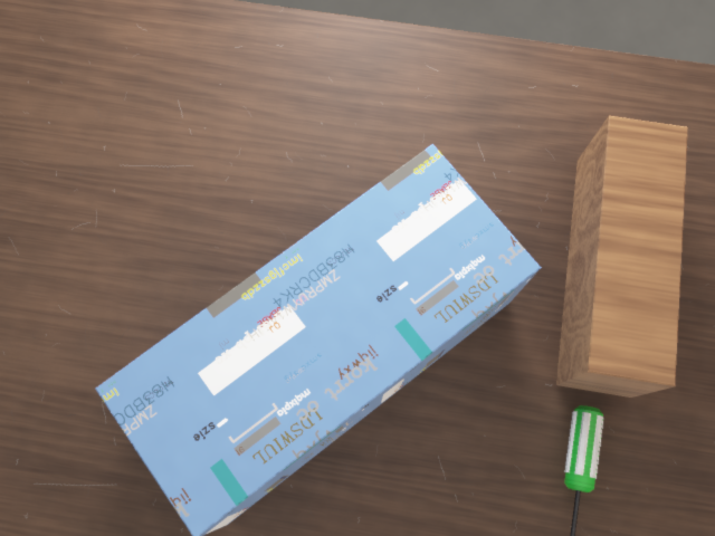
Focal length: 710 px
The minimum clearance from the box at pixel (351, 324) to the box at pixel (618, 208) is 0.04 metres.
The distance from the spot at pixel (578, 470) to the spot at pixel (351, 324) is 0.19 metres.
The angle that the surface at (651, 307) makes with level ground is 0°.
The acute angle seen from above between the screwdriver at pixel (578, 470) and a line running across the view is 78°.
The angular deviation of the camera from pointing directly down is 16°.
